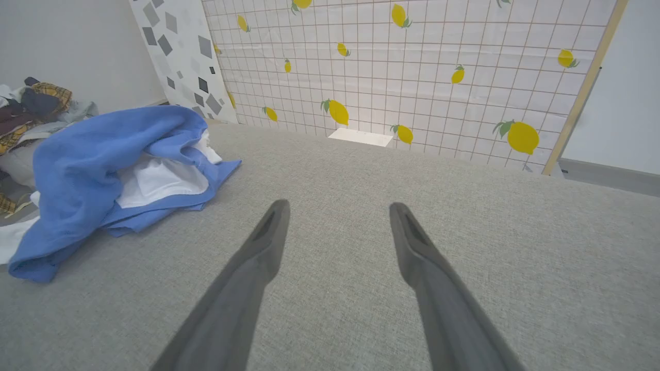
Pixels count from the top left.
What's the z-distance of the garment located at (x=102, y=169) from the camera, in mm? 241
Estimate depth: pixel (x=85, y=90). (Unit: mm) 1440
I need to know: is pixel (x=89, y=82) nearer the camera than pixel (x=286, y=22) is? No
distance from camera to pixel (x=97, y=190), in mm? 241
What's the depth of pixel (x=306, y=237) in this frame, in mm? 232
